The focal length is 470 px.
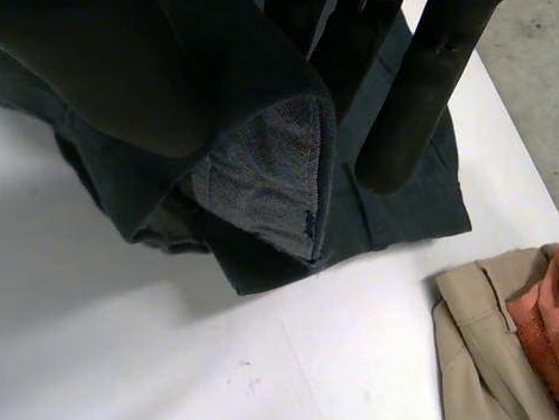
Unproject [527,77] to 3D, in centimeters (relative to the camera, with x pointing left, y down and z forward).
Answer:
(-33.1, -17.7, 64.2)

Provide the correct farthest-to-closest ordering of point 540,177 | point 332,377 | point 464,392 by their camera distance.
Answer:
point 540,177, point 464,392, point 332,377

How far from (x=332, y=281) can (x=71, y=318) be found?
0.547 ft

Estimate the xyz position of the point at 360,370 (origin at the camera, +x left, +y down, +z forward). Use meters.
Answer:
(-0.050, 0.099, 0.300)

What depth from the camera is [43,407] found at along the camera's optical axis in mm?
174

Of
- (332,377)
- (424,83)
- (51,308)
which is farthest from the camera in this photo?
(332,377)

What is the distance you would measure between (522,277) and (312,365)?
22.5 centimetres

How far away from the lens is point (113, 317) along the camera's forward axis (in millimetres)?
203

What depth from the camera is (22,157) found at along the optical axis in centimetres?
19.5

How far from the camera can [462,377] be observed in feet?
1.115

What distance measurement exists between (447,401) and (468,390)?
1.5 centimetres

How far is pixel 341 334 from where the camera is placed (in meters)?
0.298

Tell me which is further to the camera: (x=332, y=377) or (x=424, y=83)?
(x=332, y=377)

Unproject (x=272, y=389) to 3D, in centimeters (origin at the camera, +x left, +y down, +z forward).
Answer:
(0.4, 9.4, 25.1)

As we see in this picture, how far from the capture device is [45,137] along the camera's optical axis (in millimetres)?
205

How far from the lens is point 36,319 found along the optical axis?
7.14 inches

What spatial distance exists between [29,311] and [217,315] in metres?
0.091

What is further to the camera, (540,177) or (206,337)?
(540,177)

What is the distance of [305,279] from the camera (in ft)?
0.955

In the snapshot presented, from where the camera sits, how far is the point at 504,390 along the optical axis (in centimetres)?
32.7

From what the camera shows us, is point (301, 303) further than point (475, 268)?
No

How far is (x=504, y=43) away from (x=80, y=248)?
0.642 m

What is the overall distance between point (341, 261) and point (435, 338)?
0.341 ft
